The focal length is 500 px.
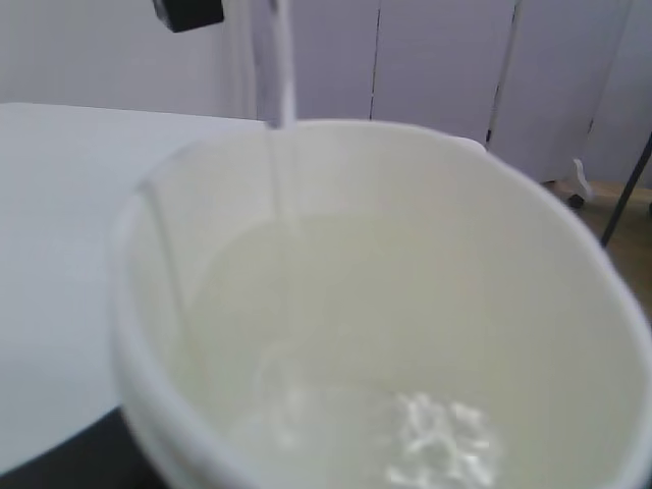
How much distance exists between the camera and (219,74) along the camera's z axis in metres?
1.295

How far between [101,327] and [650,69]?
6.684ft

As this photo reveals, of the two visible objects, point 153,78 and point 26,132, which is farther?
point 153,78

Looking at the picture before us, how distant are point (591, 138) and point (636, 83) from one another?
0.235 meters

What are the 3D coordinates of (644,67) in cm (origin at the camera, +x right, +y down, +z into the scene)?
(111.2, -56.0, 176.5)

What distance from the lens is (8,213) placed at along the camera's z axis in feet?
1.335

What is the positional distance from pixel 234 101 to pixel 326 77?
40.0 cm

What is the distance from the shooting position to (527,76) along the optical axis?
1.753m

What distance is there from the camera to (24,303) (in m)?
0.320

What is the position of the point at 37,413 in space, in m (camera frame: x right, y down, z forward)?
(-0.145, 0.093, 0.253)

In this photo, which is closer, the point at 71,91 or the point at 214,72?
the point at 71,91

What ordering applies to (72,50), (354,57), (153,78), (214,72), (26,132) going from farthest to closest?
(354,57) > (214,72) > (153,78) > (72,50) > (26,132)

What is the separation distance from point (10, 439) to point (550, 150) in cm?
203.1

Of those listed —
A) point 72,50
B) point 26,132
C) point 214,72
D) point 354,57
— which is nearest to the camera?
point 26,132

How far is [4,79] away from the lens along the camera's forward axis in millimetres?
634

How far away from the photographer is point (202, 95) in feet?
3.995

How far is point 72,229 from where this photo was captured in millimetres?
390

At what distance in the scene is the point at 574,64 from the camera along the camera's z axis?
1.742 metres

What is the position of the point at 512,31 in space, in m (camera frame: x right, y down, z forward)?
(0.612, -0.646, 1.657)

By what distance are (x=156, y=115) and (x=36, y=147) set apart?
0.441 feet

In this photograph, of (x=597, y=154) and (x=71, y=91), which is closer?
(x=71, y=91)

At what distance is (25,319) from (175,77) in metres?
0.873

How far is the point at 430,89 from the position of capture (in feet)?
5.745
